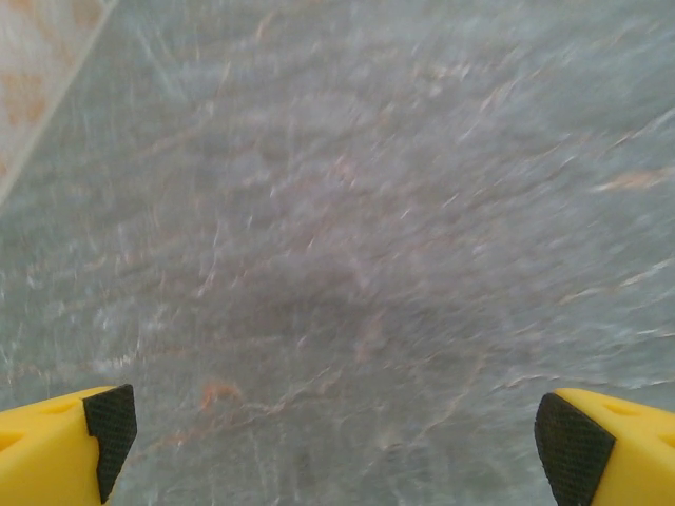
(1) The surface at x=219, y=135 — depth? Round it. Tell me briefly.
Solution: The distance from the camera to the surface at x=219, y=135 is 28 centimeters.
(2) The surface at x=154, y=456 — depth? Round it. Tell me briefly.
Solution: The distance from the camera to the surface at x=154, y=456 is 18 centimeters.
(3) The surface at x=510, y=210 — depth? Round it. Tell me briefly.
Solution: The distance from the camera to the surface at x=510, y=210 is 22 centimeters.
(4) The surface at x=562, y=369 — depth? Round it. Tell me briefly.
Solution: The distance from the camera to the surface at x=562, y=369 is 18 centimeters.
(5) The surface at x=450, y=489 — depth? Round it. Tell me briefly.
Solution: The distance from the camera to the surface at x=450, y=489 is 16 centimeters.
